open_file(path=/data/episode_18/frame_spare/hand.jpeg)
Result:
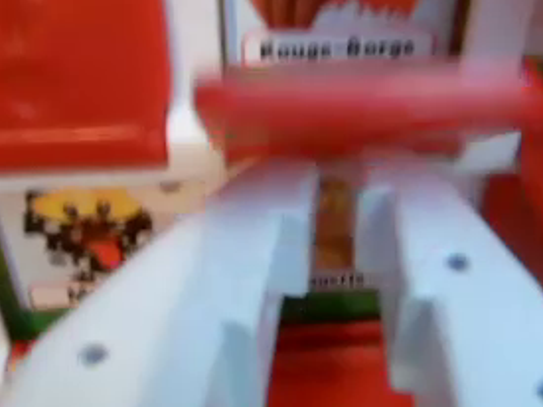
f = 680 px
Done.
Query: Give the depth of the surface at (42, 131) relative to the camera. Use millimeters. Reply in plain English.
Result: Measured from the camera, the surface at (42, 131) is 69 mm away.
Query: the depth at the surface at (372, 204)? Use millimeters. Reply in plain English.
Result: Seen from the camera, the surface at (372, 204) lies at a depth of 70 mm.
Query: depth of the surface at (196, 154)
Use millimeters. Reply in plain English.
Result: Looking through the camera, the surface at (196, 154) is about 72 mm away.
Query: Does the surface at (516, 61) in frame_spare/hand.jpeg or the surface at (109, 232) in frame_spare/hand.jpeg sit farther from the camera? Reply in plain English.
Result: Comparing the surface at (109, 232) in frame_spare/hand.jpeg and the surface at (516, 61) in frame_spare/hand.jpeg, the more distant object is the surface at (109, 232) in frame_spare/hand.jpeg.
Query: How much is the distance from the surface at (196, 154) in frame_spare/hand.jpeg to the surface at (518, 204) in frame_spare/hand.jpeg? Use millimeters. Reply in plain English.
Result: The distance from the surface at (196, 154) in frame_spare/hand.jpeg to the surface at (518, 204) in frame_spare/hand.jpeg is 39 mm.
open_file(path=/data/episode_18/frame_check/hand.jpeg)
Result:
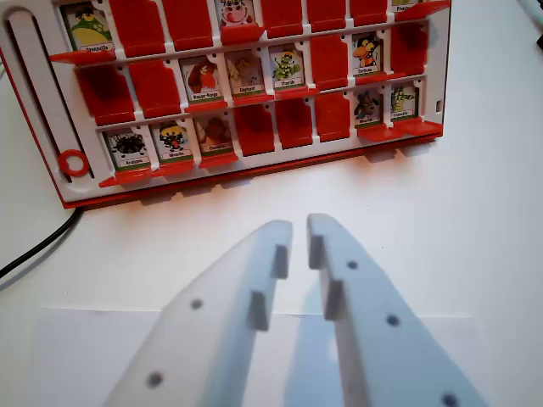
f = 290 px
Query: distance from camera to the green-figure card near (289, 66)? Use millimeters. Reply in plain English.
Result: The distance between the lens and the green-figure card near (289, 66) is 217 mm.
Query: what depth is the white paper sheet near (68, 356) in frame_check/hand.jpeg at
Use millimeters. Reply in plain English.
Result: From where the picture was taken, the white paper sheet near (68, 356) in frame_check/hand.jpeg is about 189 mm away.
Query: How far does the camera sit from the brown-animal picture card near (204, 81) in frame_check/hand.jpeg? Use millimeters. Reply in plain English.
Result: The scene depth at the brown-animal picture card near (204, 81) in frame_check/hand.jpeg is 212 mm.
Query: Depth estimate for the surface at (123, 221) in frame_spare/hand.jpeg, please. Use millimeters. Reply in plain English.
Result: Judging by eye, the surface at (123, 221) in frame_spare/hand.jpeg is 91 mm from the camera.
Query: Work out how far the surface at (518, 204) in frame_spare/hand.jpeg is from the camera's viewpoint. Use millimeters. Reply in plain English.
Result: From the lens, the surface at (518, 204) in frame_spare/hand.jpeg is about 83 mm away.
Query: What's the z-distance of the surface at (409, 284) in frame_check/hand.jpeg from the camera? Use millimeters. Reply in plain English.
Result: Looking through the camera, the surface at (409, 284) in frame_check/hand.jpeg is about 213 mm away.
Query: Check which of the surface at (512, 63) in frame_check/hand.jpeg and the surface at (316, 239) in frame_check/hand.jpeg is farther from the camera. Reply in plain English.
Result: Of the pair the surface at (512, 63) in frame_check/hand.jpeg and the surface at (316, 239) in frame_check/hand.jpeg, the one farther out is the surface at (512, 63) in frame_check/hand.jpeg.
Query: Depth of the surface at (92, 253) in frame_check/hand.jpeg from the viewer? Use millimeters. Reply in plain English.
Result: The distance between the lens and the surface at (92, 253) in frame_check/hand.jpeg is 216 mm.
